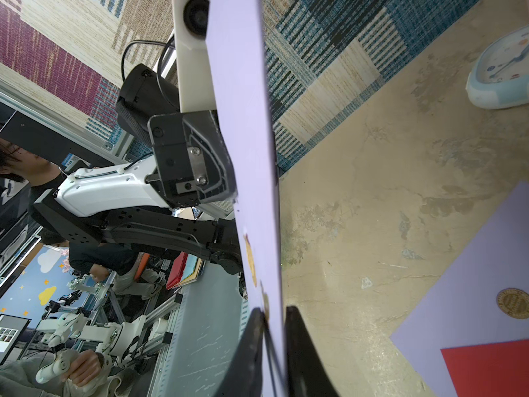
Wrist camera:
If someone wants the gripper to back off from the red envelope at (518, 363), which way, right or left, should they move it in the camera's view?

left

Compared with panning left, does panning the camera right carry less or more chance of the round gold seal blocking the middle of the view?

more

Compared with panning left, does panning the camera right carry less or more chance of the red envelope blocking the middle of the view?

more

